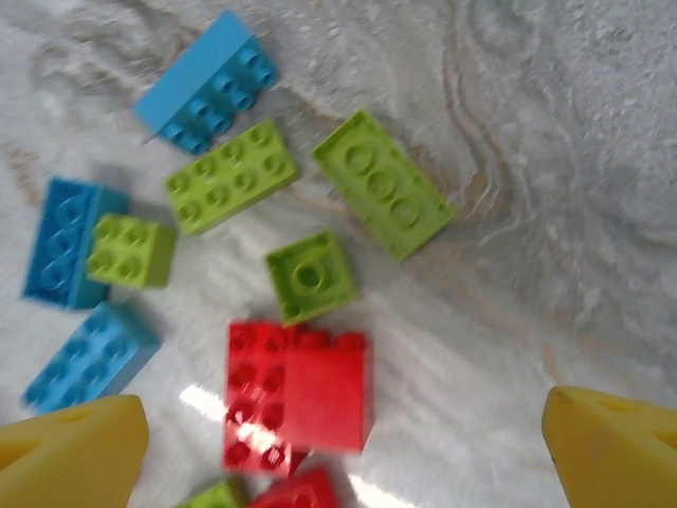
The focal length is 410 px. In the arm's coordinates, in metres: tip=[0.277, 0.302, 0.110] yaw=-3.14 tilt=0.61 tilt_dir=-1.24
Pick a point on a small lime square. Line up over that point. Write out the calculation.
Small lime square: at (308, 275)
Going straight down, the gripper lands at: (391, 360)
Error right in the image: about -0.033 m
Error up in the image: about 0.038 m
Image right, in the arm's axes = (cos(yaw), sin(yaw)) = (cos(-3.14), sin(-3.14)) = (-1.000, -0.002)
Image up, in the arm's axes = (-sin(yaw), cos(yaw)) = (0.002, -1.000)
Move = error right * image right + error up * image up = -0.033 * (-1.000, -0.002) + 0.038 * (0.002, -1.000) = (0.033, -0.038) m
Goal = tip + move = (0.277, 0.302) + (0.033, -0.038) = (0.310, 0.264) m
Length of the move = sqrt(0.033^2 + (-0.038)^2) = 0.050 m
Lined up before moving (within 0.02 m)? 0.050 >= 0.02, so no
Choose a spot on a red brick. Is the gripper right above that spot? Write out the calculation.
Red brick: at (302, 393)
Going straight down, the gripper lands at: (391, 360)
Error right in the image: about -0.032 m
Error up in the image: about -0.009 m
Image right, in the arm's axes = (cos(yaw), sin(yaw)) = (cos(-3.14), sin(-3.14)) = (-1.000, -0.002)
Image up, in the arm's axes = (-sin(yaw), cos(yaw)) = (0.002, -1.000)
Move = error right * image right + error up * image up = -0.032 * (-1.000, -0.002) + (-0.009) * (0.002, -1.000) = (0.032, 0.009) m
Goal = tip + move = (0.277, 0.302) + (0.032, 0.009) = (0.309, 0.311) m
Length of the move = sqrt(0.032^2 + 0.009^2) = 0.033 m
Lined up (within 0.02 m)? 0.033 >= 0.02, so no
